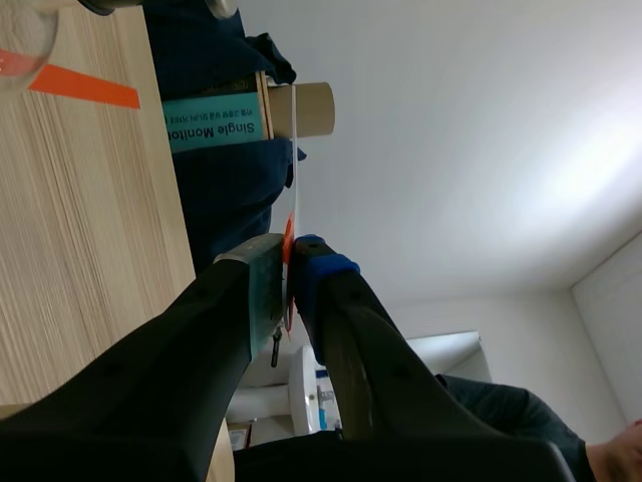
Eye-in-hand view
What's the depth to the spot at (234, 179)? 527 mm from the camera.
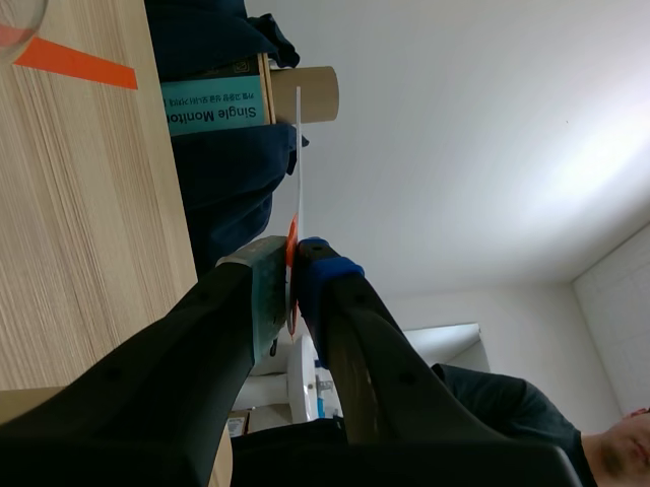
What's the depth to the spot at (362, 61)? 990 mm from the camera.
